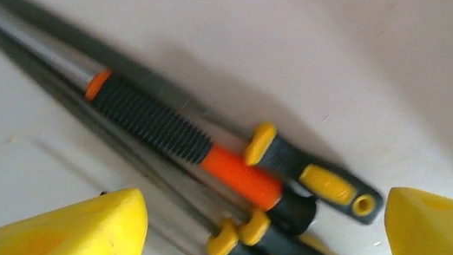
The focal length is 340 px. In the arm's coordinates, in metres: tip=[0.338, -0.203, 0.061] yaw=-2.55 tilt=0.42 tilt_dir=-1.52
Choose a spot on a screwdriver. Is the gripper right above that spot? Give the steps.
Screwdriver: at (139, 114)
Going straight down, the gripper lands at: (245, 167)
Gap right in the image ≈ -0.036 m
Gap up in the image ≈ 0.022 m
Image right, in the arm's axes = (cos(yaw), sin(yaw)) = (cos(-2.55), sin(-2.55)) = (-0.830, -0.558)
Image up, in the arm's axes = (-sin(yaw), cos(yaw)) = (0.558, -0.830)
Move = gap right × image right + gap up × image up = -0.036 × (-0.830, -0.558) + 0.022 × (0.558, -0.830) = (0.042, 0.002) m
Target = tip + move = (0.338, -0.203) + (0.042, 0.002) = (0.380, -0.201) m
Length of the move = √(0.042² + 0.002²) = 0.042 m
Lined up (within 0.02 m)? 0.042 ≥ 0.02, so no
